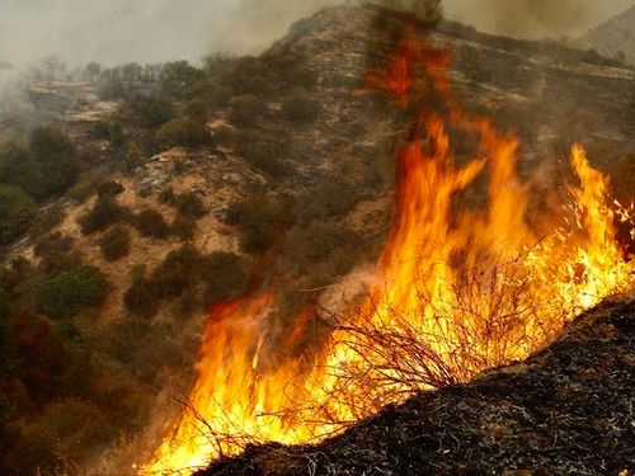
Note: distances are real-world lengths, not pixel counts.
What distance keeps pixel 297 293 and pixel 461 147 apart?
1424 centimetres

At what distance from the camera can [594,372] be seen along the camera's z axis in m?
3.55

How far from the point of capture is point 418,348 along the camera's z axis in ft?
15.2

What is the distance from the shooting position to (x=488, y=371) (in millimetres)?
3944

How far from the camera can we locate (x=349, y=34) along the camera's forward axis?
3916 centimetres

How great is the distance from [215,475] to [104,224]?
21.9m

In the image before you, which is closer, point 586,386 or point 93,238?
point 586,386

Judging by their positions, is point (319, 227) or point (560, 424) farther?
point (319, 227)

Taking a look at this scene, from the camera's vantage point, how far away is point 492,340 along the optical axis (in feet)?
16.8

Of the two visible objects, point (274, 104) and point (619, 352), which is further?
point (274, 104)

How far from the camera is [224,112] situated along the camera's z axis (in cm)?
3150

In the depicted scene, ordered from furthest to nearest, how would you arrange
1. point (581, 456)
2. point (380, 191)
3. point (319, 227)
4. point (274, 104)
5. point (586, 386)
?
point (274, 104) > point (380, 191) > point (319, 227) > point (586, 386) > point (581, 456)

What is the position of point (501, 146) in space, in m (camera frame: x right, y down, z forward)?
(9.21, -4.60, 26.40)

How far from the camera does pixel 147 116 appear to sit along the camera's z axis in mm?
32212

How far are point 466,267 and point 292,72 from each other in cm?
3049

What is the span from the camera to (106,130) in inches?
1269

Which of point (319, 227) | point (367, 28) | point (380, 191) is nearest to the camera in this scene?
point (319, 227)

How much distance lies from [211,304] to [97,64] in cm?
3768

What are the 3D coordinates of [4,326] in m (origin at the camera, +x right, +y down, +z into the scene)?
(-7.57, 2.15, 12.11)

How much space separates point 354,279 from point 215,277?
9.09m

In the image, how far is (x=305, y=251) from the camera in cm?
1989

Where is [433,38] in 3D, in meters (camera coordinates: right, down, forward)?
(8.52, -14.68, 38.39)

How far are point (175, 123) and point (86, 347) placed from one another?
1592 cm
